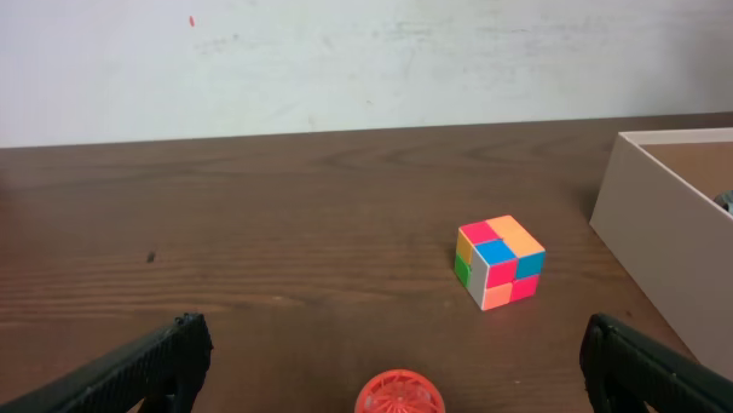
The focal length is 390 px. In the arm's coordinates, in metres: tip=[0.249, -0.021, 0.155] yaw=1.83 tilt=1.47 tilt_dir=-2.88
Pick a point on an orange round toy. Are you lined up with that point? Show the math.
Orange round toy: at (400, 393)
Where the gripper would land if lowered vertically: below the image
Gap right in the image ≈ 0.006 m
Gap up in the image ≈ 0.071 m
Image right, in the arm's axes = (cos(yaw), sin(yaw)) = (cos(1.83), sin(1.83)) = (-0.256, 0.967)
Image up, in the arm's axes = (-sin(yaw), cos(yaw)) = (-0.967, -0.256)
Move = gap right × image right + gap up × image up = 0.006 × (-0.256, 0.967) + 0.071 × (-0.967, -0.256) = (-0.070, -0.012) m
Goal = tip + move = (0.249, -0.021) + (-0.070, -0.012) = (0.179, -0.033) m
Length of the move = √((-0.070)² + (-0.012)²) = 0.071 m
Lined up (within 0.02 m)? 0.071 ≥ 0.02, so no
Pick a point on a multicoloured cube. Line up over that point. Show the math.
Multicoloured cube: at (500, 254)
Where the gripper would land if lowered vertically: below the image
Gap right in the image ≈ 0.081 m
Gap up in the image ≈ 0.162 m
Image right, in the arm's axes = (cos(yaw), sin(yaw)) = (cos(1.83), sin(1.83)) = (-0.256, 0.967)
Image up, in the arm's axes = (-sin(yaw), cos(yaw)) = (-0.967, -0.256)
Move = gap right × image right + gap up × image up = 0.081 × (-0.256, 0.967) + 0.162 × (-0.967, -0.256) = (-0.177, 0.037) m
Goal = tip + move = (0.249, -0.021) + (-0.177, 0.037) = (0.072, 0.016) m
Length of the move = √((-0.177)² + 0.037²) = 0.181 m
Already lined up (within 0.02 m)? 0.181 ≥ 0.02, so no
